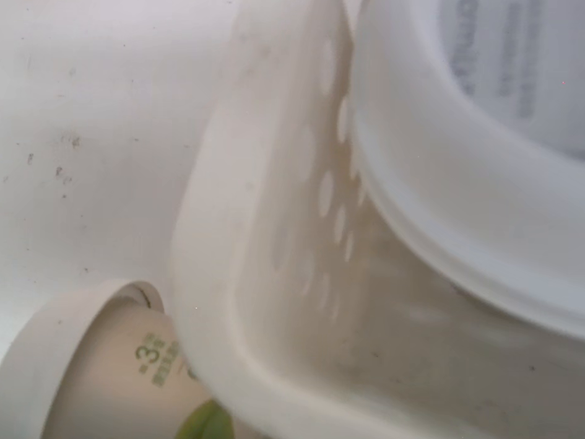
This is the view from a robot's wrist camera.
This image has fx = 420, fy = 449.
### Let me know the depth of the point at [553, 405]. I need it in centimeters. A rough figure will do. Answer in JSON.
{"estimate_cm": 11}

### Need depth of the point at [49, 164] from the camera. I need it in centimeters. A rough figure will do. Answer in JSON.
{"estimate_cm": 18}

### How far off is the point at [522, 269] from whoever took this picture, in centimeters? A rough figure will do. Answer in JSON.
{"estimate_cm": 6}

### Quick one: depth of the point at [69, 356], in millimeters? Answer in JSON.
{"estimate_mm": 69}

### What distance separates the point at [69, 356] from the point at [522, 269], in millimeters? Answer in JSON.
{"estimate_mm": 70}

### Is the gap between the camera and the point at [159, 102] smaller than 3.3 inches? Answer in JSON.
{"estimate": false}

